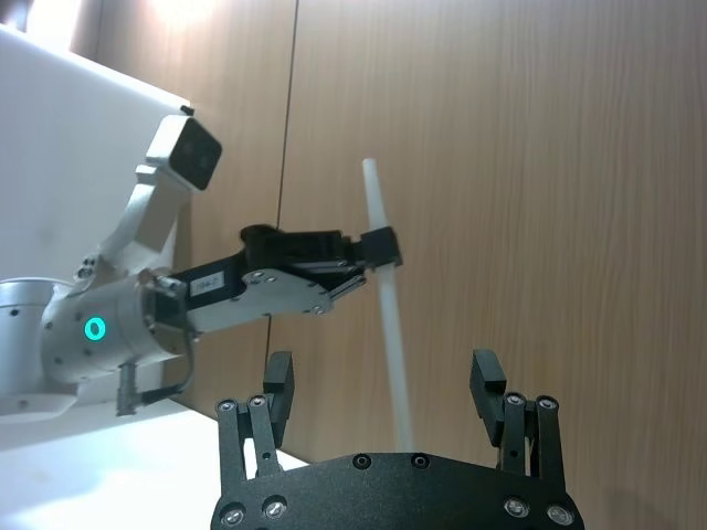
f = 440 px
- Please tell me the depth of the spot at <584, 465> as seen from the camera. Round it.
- About 45 cm from the camera.
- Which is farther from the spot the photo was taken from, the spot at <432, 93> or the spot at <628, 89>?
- The spot at <432, 93> is the farther one.
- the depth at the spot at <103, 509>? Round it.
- I'd say 55 cm.
